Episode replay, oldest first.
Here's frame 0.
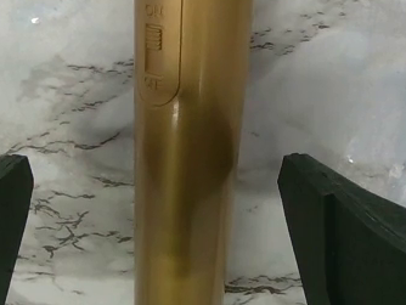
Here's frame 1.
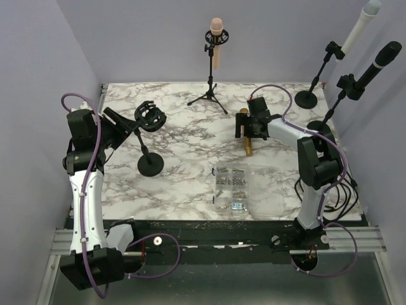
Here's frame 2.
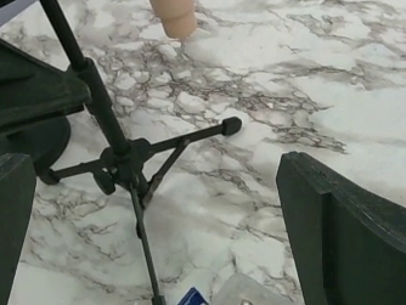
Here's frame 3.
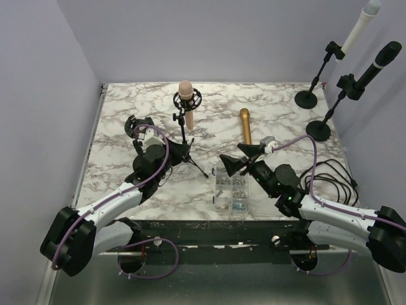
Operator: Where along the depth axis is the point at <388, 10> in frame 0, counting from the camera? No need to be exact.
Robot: 15 centimetres.
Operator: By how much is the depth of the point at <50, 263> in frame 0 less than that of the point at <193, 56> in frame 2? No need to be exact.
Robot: 35 centimetres.
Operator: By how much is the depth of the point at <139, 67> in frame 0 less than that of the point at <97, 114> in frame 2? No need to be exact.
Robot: 20 centimetres.
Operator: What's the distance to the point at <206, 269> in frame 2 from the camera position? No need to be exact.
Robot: 37 centimetres.
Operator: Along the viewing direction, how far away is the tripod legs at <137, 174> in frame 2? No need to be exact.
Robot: 38 centimetres.
